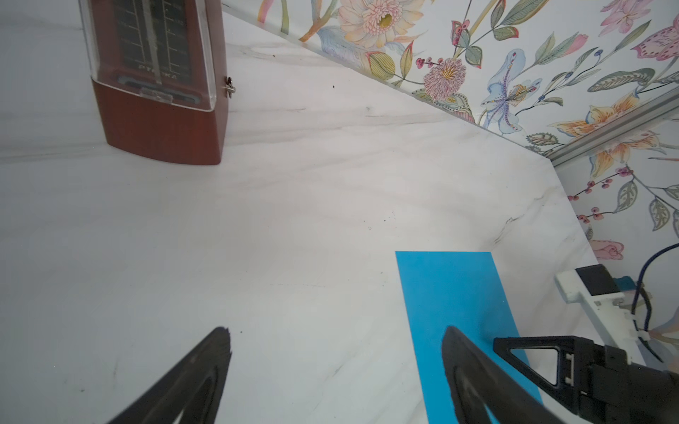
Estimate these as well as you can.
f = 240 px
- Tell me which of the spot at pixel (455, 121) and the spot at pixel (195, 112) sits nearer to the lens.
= spot at pixel (195, 112)
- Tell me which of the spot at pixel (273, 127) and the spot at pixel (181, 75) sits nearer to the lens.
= spot at pixel (181, 75)
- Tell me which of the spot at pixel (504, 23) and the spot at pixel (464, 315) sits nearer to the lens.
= spot at pixel (464, 315)
